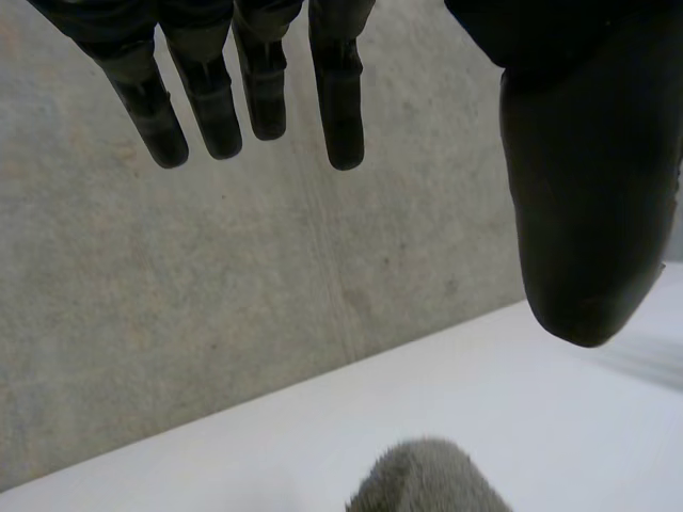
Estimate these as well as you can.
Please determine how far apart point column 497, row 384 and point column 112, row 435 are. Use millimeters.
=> Best guess: 542mm.
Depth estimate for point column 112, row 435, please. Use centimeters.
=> Around 59.8cm.
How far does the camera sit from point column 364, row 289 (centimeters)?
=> 71.1cm, roughly.
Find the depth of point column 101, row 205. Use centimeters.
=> That's 58.2cm.
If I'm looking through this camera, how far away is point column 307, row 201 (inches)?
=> Its depth is about 26.5in.
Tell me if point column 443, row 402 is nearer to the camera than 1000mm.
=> Yes
